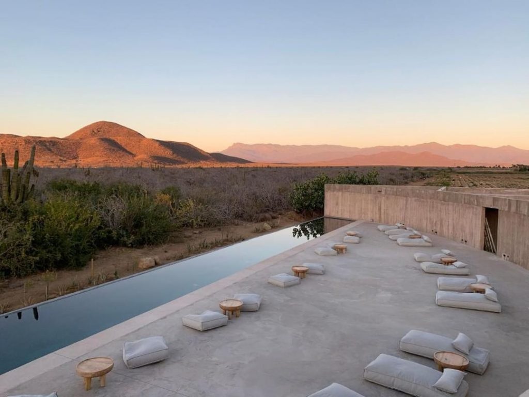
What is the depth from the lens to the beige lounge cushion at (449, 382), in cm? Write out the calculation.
Opposite edges: (454, 369), (443, 392)
Actual span across the view: about 25.3 cm
Span in the image = sqrt((454 - 443)^2 + (392 - 369)^2) = 25 px
Focal length: about 390 px
Depth = focal length * actual span / span in the image = 390 * 25.3 / 25 = 394.7 cm
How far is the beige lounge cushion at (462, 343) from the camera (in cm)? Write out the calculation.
Opposite edges: (455, 338), (471, 350)
Actual span across the view: about 24.5 cm
Span in the image = sqrt((471 - 455)^2 + (350 - 338)^2) = 20 px
Depth = focal length * actual span / span in the image = 390 * 24.5 / 20 = 477.8 cm
